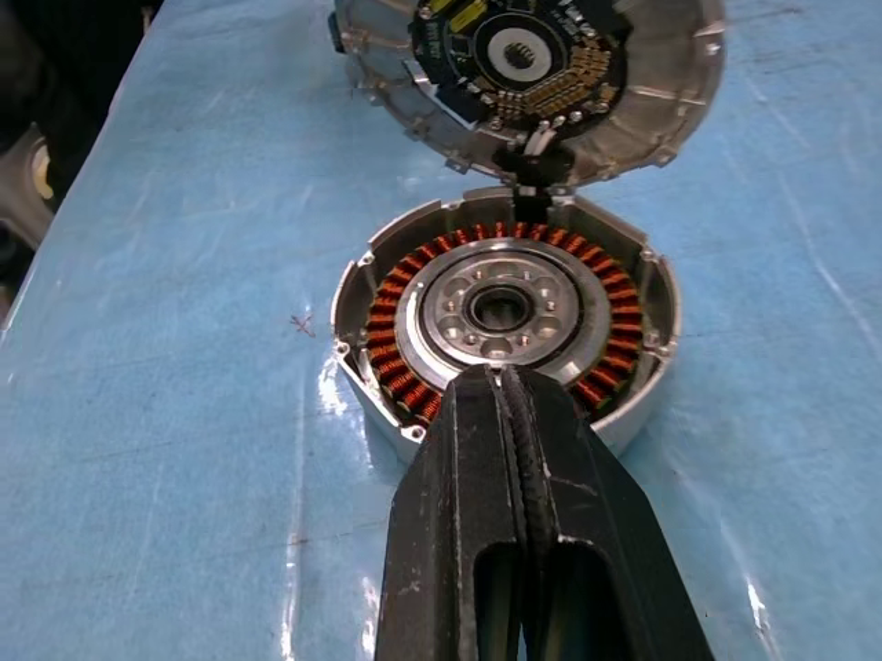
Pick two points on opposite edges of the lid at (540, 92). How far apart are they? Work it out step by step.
Actual size ≈ 8.9 cm
Edges: (367, 92), (714, 92)
Size in pixels = 714 - 367 = 347 px
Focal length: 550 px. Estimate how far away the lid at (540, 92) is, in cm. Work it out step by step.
Depth = focal length × actual size / size in pixels = 550 × 8.9 / 347 = 14.1 cm
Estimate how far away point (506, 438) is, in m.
0.074
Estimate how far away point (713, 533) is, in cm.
14.0
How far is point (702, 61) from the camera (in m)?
0.115
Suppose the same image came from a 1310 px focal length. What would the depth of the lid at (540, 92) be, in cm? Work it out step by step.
Depth = focal length × actual size / size in pixels = 1310 × 8.9 / 347 = 33.6 cm
